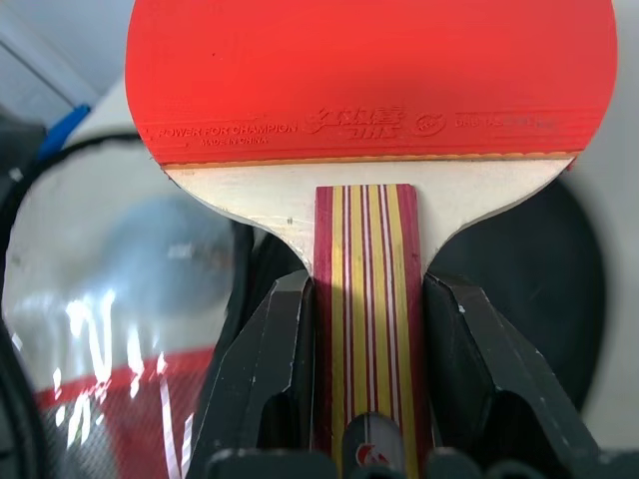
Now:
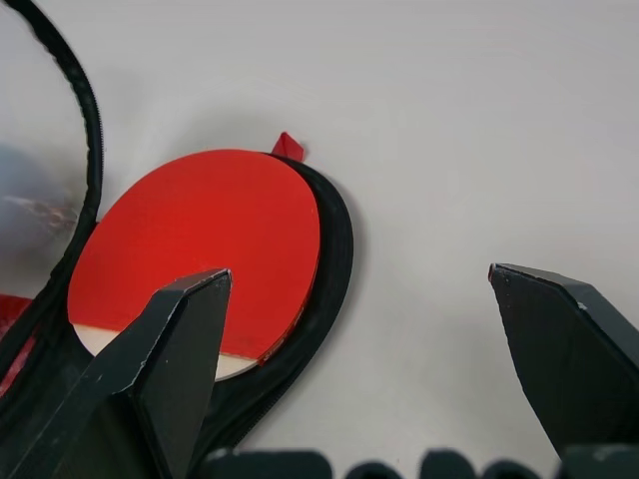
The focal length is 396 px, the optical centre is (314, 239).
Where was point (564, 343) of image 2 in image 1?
on the gripper
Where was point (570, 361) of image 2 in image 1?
on the gripper
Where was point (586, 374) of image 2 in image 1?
on the gripper
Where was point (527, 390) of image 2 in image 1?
on the gripper
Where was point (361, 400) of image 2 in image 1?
out of view
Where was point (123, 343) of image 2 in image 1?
on the gripper
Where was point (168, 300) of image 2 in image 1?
on the gripper
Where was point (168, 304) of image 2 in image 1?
on the gripper
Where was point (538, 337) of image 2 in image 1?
on the gripper
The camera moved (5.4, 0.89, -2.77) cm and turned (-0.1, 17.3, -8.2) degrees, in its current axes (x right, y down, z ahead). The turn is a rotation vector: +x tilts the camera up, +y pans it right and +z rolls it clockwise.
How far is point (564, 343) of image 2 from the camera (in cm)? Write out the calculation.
In image 1: it moves with the camera, so can't triangulate
Depth by eye ≈ 7.3 cm
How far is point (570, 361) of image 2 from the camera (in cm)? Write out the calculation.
In image 1: it moves with the camera, so can't triangulate
Depth by eye ≈ 7.1 cm
